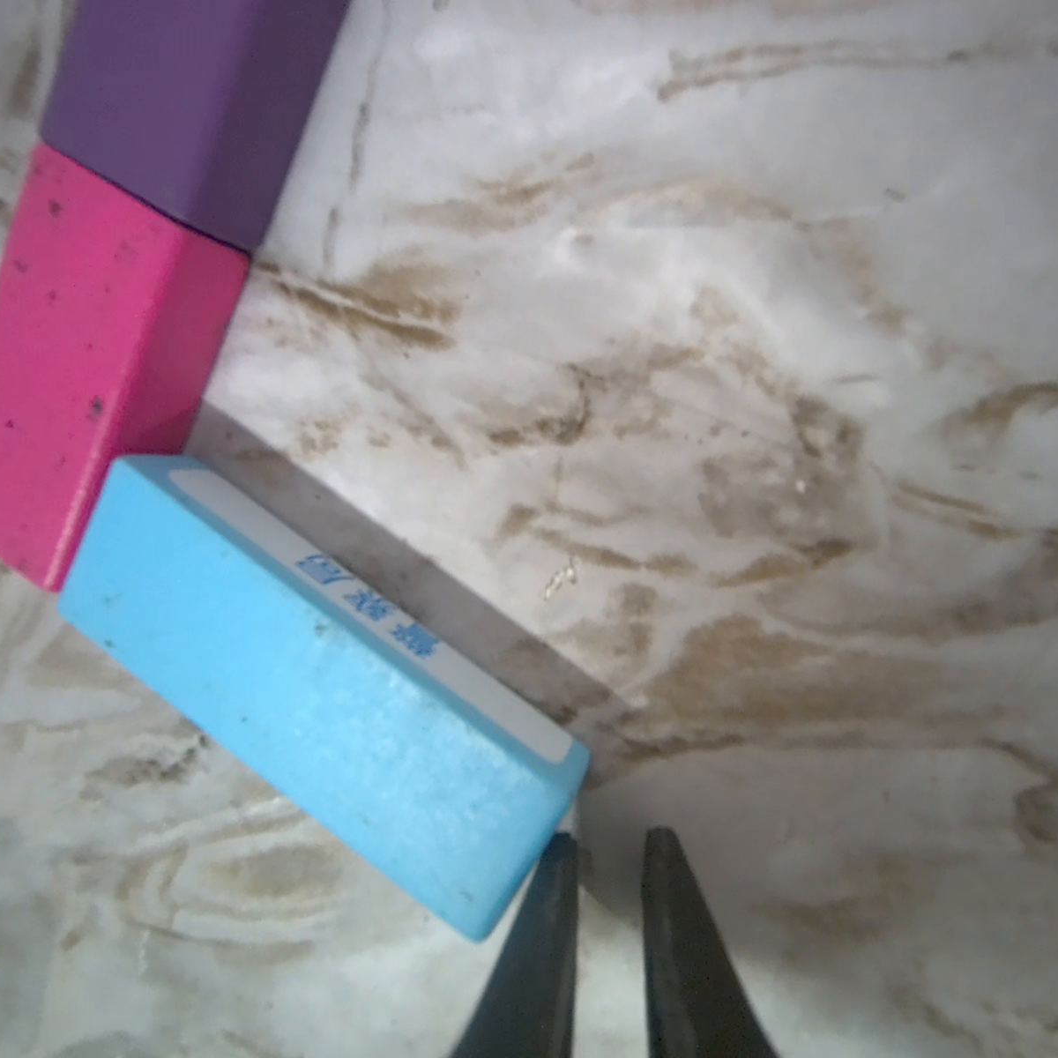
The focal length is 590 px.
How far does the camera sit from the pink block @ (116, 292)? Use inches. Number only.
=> 3.5
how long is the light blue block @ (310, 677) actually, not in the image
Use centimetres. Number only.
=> 8.6
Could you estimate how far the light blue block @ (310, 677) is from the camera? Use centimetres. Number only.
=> 8.9
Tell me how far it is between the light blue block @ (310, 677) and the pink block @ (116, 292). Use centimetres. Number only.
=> 6.2
